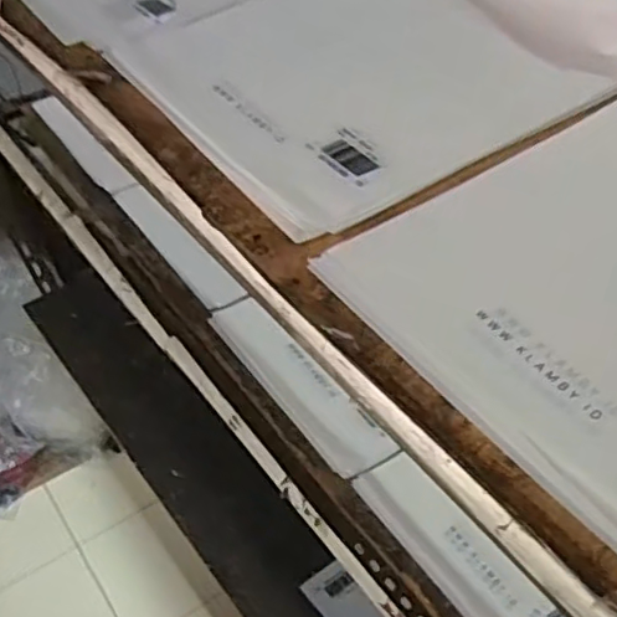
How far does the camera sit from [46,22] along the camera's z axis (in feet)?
2.374

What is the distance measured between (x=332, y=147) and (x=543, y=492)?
0.315 m

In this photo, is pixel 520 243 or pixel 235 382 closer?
pixel 520 243

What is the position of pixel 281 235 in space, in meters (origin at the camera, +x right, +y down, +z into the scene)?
(-0.016, -0.045, 0.514)

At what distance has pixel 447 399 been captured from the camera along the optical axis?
0.406 metres

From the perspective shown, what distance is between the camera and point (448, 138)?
1.868ft

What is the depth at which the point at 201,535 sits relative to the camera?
3.716 ft

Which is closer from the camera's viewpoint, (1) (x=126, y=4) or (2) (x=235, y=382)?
(1) (x=126, y=4)

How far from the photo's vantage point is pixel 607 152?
0.538 m

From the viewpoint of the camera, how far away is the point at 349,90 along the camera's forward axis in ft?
2.055

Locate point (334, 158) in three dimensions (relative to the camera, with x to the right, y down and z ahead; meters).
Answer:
(0.022, -0.104, 0.567)

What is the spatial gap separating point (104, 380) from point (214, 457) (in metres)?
0.280

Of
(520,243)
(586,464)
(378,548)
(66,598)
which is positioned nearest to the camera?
(586,464)

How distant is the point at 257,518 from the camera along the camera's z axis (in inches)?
43.61

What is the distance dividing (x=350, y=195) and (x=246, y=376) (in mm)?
382

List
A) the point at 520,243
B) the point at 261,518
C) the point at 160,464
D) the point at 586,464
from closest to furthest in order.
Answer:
the point at 586,464 → the point at 520,243 → the point at 261,518 → the point at 160,464

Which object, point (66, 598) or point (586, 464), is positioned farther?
point (66, 598)

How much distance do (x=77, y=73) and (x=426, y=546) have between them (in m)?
0.511

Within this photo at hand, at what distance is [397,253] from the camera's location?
1.604 ft

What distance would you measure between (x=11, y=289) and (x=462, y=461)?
1660 mm

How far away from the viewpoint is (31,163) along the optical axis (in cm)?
120.4

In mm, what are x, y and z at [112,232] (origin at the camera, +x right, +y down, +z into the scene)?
(-261, -94, 1091)

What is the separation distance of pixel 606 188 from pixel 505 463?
236 mm
